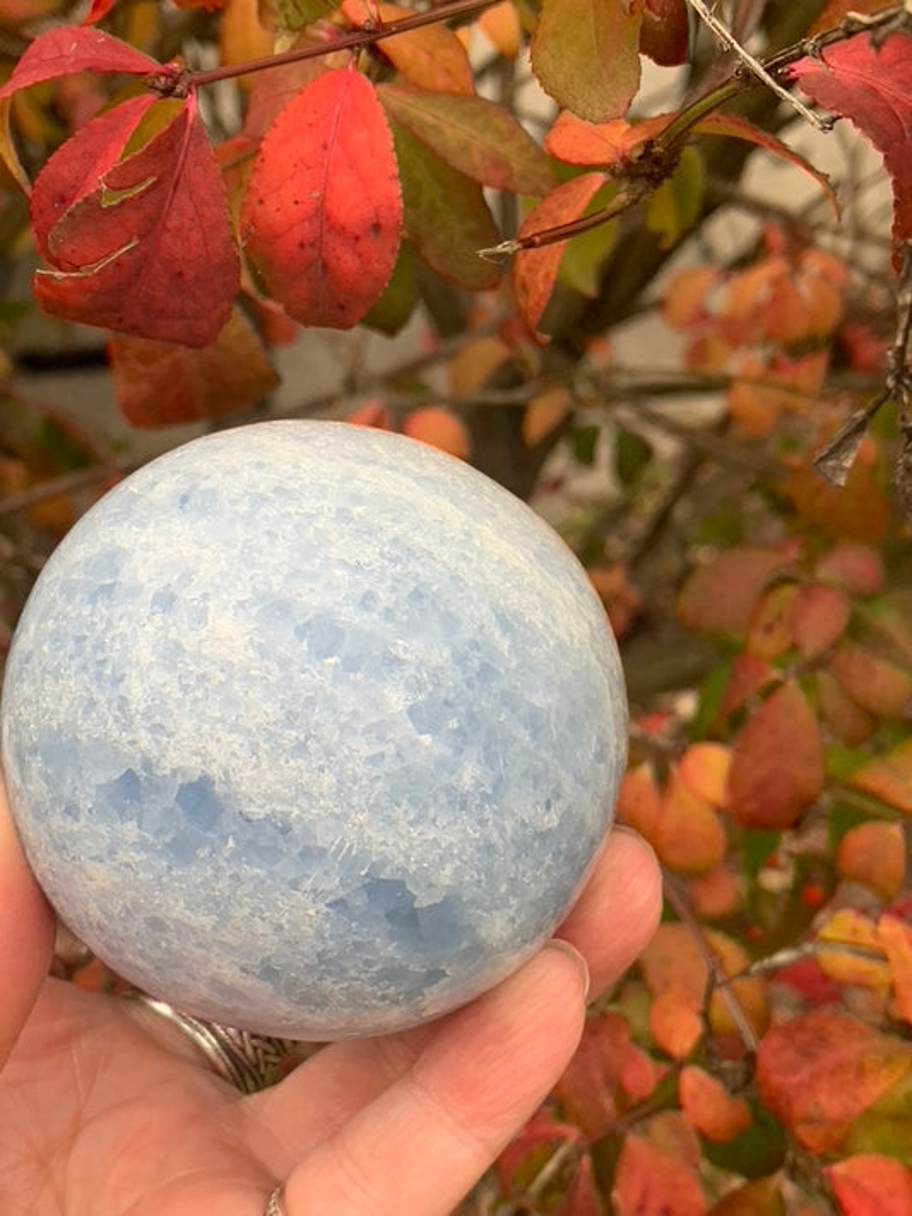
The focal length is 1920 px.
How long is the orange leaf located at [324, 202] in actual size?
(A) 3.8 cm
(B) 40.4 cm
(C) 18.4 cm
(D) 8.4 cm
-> A
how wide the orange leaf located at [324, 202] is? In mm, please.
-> 23 mm
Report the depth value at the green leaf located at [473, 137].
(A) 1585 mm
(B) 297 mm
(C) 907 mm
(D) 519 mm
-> B
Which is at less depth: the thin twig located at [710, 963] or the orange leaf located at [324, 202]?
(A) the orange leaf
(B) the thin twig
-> A
